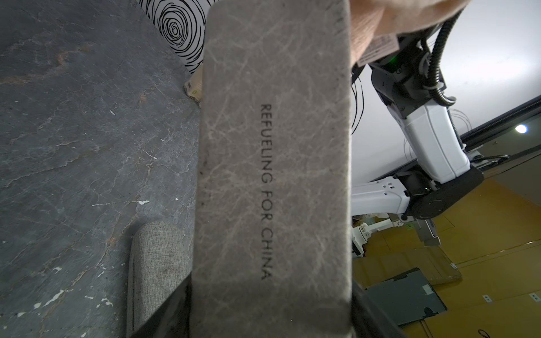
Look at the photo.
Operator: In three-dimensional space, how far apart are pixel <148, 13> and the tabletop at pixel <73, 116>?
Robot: 0.528 m
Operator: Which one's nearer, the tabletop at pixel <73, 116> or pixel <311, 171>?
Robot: pixel <311, 171>
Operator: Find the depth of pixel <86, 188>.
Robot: 0.231 m
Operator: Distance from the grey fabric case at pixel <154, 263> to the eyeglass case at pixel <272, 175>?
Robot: 0.221 m
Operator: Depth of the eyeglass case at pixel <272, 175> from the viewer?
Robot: 0.076 m
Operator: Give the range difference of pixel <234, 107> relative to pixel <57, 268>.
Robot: -0.103 m
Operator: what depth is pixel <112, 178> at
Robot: 0.260 m
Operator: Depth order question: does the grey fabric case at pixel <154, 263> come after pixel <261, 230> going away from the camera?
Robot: yes
